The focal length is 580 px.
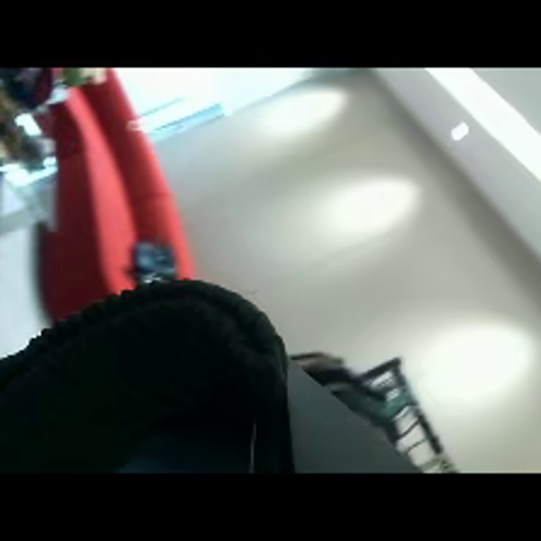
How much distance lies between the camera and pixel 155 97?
4.20m

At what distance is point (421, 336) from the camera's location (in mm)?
3387

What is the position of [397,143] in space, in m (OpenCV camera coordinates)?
(1.009, -0.972, 4.105)

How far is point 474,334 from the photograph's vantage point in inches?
131.83

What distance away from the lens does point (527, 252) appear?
140.48 inches

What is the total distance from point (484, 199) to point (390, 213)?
616mm

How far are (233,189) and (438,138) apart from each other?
1483mm

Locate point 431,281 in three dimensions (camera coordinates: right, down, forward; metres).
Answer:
(1.081, 0.007, 3.556)

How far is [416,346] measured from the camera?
336.3 cm

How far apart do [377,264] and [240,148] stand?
136.6cm

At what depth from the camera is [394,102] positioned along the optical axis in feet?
14.03

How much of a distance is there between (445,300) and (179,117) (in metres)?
2.34

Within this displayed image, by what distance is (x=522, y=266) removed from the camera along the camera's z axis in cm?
352.5

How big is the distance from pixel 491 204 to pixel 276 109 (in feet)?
5.59

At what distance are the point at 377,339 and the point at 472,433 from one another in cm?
72.2

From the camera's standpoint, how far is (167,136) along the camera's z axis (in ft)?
14.35

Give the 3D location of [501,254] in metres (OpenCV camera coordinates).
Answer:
(1.524, -0.158, 3.582)

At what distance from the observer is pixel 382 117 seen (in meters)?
4.24
